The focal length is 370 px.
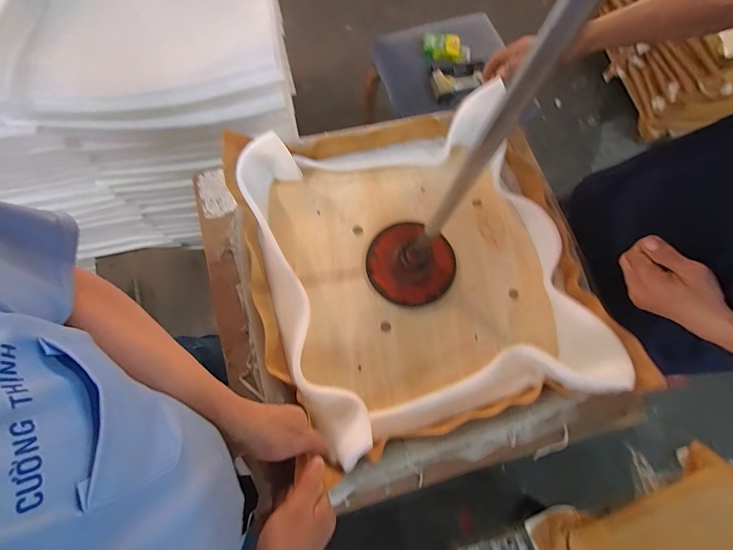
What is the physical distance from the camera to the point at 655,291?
0.49 meters

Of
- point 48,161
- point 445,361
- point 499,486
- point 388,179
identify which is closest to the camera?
point 445,361

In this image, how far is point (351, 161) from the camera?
66.4 cm

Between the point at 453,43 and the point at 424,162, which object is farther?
the point at 453,43

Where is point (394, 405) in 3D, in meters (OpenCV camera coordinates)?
(0.040, 0.188, 0.553)

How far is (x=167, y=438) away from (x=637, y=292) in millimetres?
572

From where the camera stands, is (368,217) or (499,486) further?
(499,486)

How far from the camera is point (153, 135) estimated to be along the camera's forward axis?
0.86 meters

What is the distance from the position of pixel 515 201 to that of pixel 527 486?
129.3cm

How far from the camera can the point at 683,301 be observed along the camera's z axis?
1.568 feet

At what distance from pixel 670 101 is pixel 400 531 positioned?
7.328 ft

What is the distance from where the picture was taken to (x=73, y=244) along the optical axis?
297 mm

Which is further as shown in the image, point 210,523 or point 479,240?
point 479,240

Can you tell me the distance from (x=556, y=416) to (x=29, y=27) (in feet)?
4.26

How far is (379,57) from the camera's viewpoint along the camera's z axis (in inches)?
48.98

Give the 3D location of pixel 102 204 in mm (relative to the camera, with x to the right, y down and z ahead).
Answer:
(-807, -216, 1070)

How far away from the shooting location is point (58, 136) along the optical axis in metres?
0.79

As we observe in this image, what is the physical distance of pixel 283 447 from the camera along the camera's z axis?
0.41 metres

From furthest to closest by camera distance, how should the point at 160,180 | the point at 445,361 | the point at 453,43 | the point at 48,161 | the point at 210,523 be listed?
the point at 453,43 → the point at 160,180 → the point at 48,161 → the point at 445,361 → the point at 210,523

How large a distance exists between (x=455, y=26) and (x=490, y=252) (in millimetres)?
992

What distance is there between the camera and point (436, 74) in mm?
1186

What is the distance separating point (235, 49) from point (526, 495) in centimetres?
169.4

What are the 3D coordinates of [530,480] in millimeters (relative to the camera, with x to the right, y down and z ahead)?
(617, 778, 1485)
